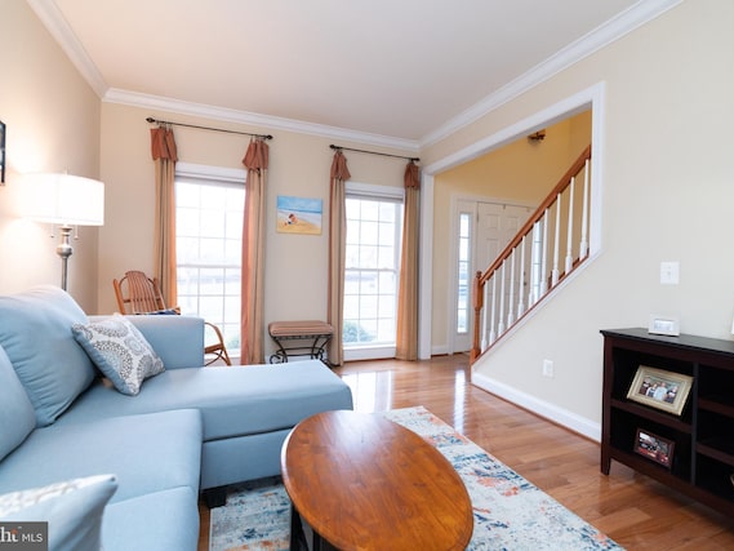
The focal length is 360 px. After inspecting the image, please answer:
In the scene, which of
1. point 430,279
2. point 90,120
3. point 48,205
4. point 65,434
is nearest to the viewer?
point 65,434

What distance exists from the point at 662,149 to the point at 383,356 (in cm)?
339

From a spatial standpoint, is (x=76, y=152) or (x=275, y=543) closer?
(x=275, y=543)

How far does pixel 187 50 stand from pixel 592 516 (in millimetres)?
3889

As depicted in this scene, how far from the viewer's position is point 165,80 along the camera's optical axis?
3.23 meters

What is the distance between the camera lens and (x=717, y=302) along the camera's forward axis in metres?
1.84

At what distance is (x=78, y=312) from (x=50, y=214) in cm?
67

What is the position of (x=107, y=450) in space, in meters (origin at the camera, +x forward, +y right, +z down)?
(1.19, -0.84, 0.57)

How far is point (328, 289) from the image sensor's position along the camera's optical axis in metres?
4.21

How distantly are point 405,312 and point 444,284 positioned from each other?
72 cm

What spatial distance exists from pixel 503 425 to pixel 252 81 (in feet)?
11.5

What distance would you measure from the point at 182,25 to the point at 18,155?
1.33 metres

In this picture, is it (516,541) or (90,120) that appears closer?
(516,541)

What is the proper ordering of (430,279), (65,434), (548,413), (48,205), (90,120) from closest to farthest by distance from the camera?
(65,434) < (48,205) < (548,413) < (90,120) < (430,279)

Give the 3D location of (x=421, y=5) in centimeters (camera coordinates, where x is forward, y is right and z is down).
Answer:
(225, 34, -168)

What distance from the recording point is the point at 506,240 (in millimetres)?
5103

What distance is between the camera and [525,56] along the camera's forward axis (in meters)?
2.72

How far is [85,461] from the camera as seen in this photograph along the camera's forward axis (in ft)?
3.67

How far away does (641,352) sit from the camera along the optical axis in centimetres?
200

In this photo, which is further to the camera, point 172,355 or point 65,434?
point 172,355

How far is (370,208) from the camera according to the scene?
4562 millimetres

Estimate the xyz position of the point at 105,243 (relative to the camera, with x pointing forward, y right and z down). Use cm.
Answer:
(349, -250, -31)

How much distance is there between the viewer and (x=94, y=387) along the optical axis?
177cm
